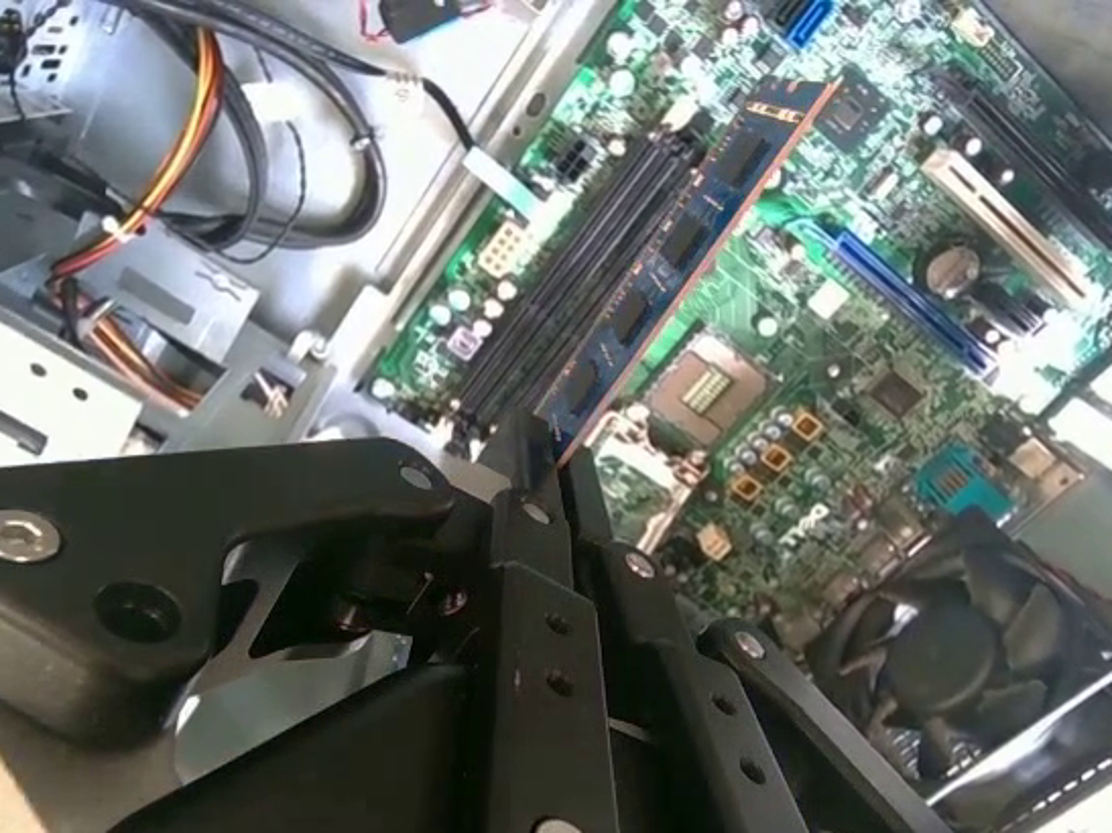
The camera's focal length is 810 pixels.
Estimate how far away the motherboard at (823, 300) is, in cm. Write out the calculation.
Actual span ≈ 25.3 cm
Opposite edges: (548, 114), (1078, 473)
Span in pixels = √((1078 - 548)² + (473 - 114)²) = 640 px
Distance from the camera = focal length × actual span / span in pixels = 810 × 25.3 / 640 = 32.0 cm
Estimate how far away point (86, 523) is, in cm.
7.4
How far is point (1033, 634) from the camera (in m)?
0.261
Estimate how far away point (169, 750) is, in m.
0.069
